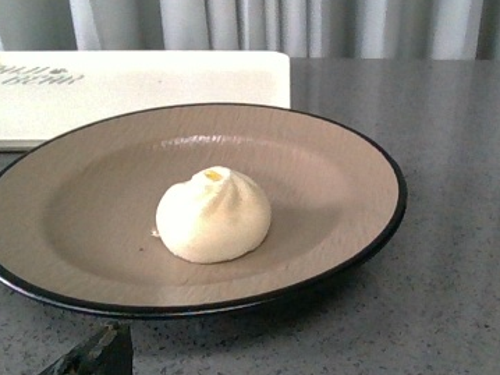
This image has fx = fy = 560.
In this image, how far are the gripper's fingertips from the plate located at (63, 222) in millimeters? Digits only.
246
